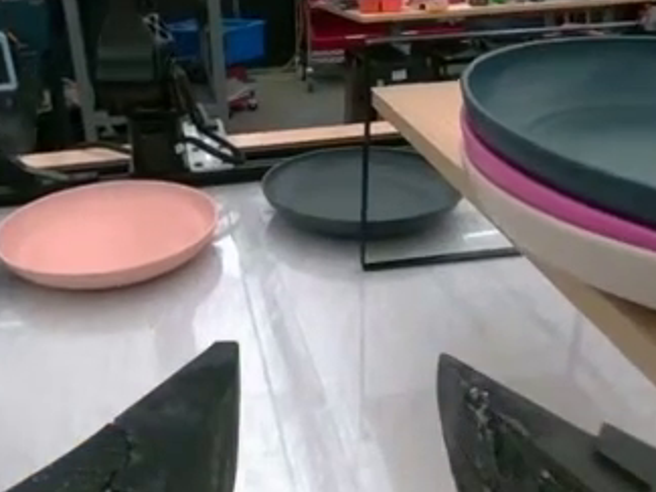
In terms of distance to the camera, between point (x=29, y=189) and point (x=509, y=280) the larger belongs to point (x=29, y=189).
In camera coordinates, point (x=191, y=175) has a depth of 27.4 in.
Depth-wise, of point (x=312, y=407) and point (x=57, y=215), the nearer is point (x=312, y=407).
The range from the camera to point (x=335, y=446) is 14.2 in.
